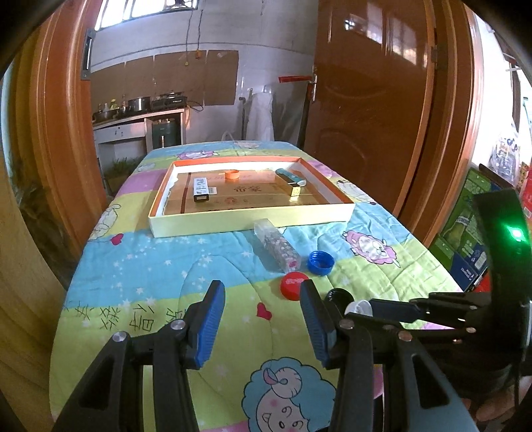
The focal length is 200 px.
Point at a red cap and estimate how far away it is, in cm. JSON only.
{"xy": [291, 282], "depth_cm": 19.3}
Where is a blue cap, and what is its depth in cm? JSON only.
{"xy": [320, 263], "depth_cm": 23.0}
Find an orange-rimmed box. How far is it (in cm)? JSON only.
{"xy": [193, 219], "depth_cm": 24.2}
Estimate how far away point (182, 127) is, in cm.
148.4
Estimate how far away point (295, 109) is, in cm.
148.9
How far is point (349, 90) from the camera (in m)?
0.699
